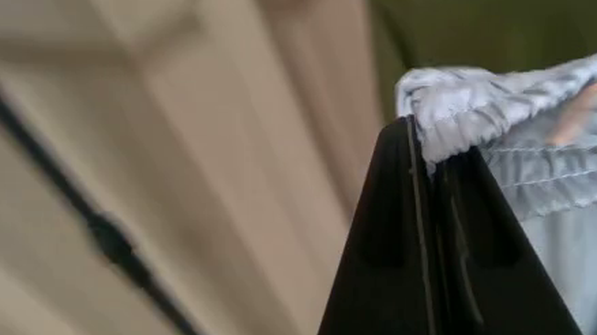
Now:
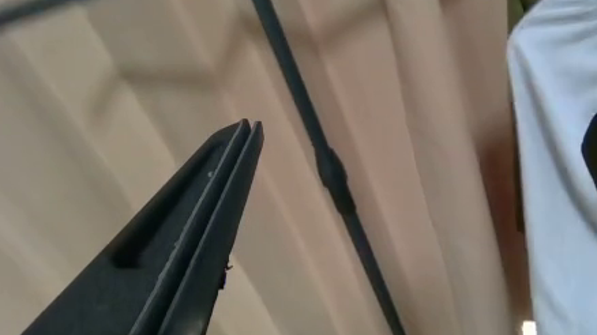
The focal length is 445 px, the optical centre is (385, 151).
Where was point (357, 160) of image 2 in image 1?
[211, 186]
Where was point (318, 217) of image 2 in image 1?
[157, 257]
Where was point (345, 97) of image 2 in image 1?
[184, 119]
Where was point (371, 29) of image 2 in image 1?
[197, 43]
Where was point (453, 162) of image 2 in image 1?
[311, 198]
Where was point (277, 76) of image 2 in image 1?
[65, 108]
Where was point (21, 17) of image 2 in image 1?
out of view
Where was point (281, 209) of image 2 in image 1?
hidden
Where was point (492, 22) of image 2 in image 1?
[354, 35]
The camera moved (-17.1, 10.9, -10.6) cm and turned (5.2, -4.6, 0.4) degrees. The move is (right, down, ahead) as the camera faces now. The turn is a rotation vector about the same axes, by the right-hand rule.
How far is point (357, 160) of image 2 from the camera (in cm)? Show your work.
Same point in image 1: (211, 186)
Lens distortion: small
Corrected for the turn = (211, 186) rotated by (-5.2, 4.6, -0.4) degrees = (250, 227)
Parallax in x = 250 - 357 = -107 px
Pixels from centre = 250 - 385 = -135 px
Depth = (focal length * move right - pixels from centre * move ahead) / parallax = (445 * (-17.1) - (-135) * (-10.6)) / (-107) = (-7609.5 - 1431) / (-107) = -9040.5 / (-107) = 84.5 cm
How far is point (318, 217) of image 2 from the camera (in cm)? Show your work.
Same point in image 1: (157, 257)
Lens distortion: small
Corrected for the turn = (157, 257) rotated by (-5.2, 4.6, -0.4) degrees = (196, 297)
Parallax in x = 196 - 318 = -122 px
Pixels from centre = 196 - 385 = -189 px
Depth = (focal length * move right - pixels from centre * move ahead) / parallax = (445 * (-17.1) - (-189) * (-10.6)) / (-122) = (-7609.5 - 2003.4) / (-122) = -9612.9 / (-122) = 78.8 cm
